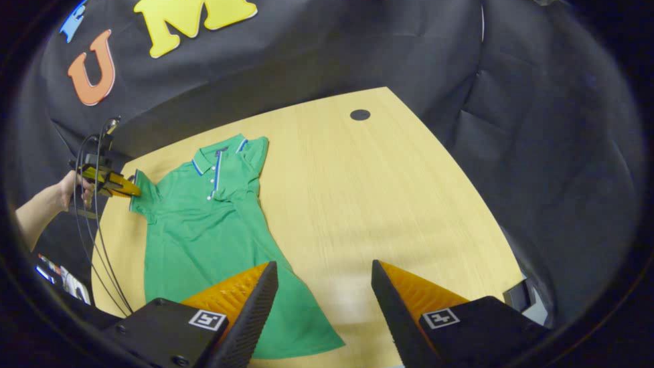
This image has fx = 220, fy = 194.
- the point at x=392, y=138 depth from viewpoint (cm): 47
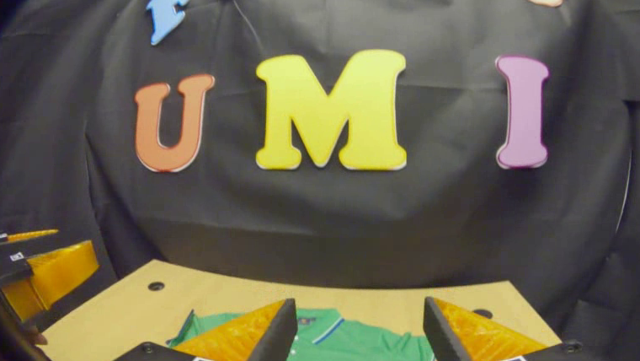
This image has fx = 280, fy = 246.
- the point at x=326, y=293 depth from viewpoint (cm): 65
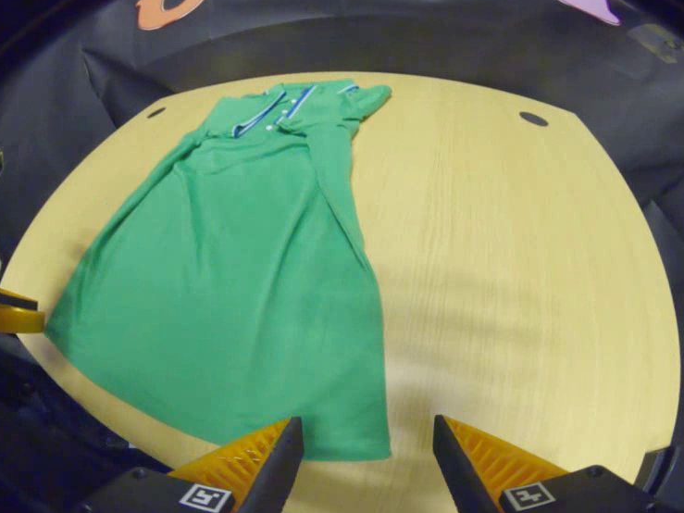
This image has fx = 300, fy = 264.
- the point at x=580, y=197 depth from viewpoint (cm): 26
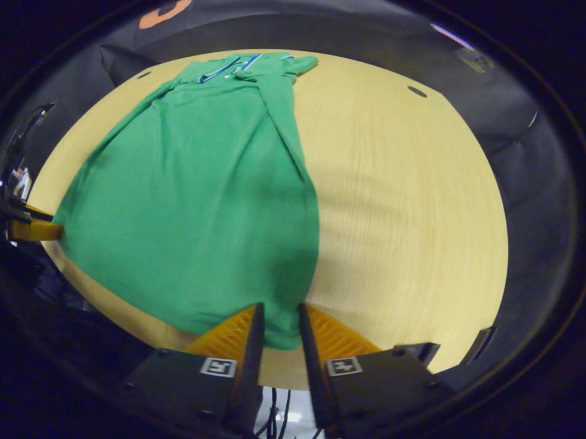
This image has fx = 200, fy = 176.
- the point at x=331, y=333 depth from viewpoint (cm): 10
